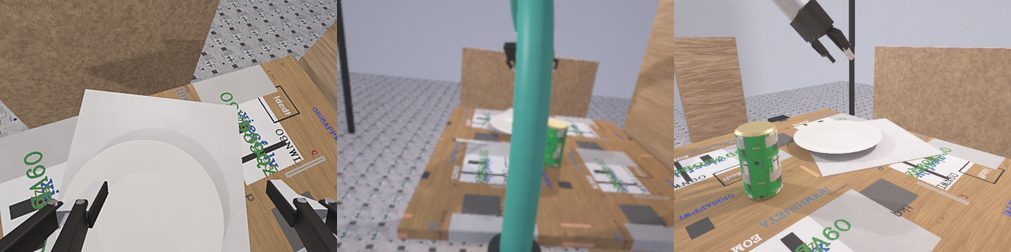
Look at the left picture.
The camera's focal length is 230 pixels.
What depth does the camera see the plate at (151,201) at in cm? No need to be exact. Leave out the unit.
34
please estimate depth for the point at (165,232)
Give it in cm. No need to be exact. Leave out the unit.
32
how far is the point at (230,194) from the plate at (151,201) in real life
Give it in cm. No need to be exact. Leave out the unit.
13
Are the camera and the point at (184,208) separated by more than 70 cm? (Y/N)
N.
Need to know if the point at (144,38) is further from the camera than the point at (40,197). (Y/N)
Y.
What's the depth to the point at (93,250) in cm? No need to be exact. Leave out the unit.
30
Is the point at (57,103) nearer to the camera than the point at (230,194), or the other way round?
point at (230,194)
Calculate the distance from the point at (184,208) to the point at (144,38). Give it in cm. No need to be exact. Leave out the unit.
57
